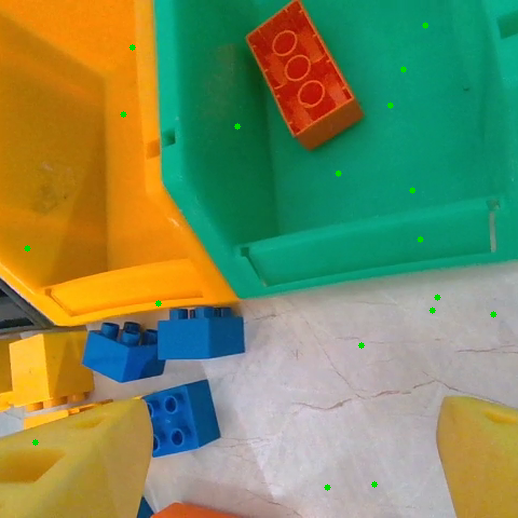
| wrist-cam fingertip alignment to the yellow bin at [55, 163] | 5.2 in to the left, 0.7 in up |
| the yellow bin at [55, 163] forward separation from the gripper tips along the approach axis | 6.7 in |
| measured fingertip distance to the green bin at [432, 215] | 3.4 in |
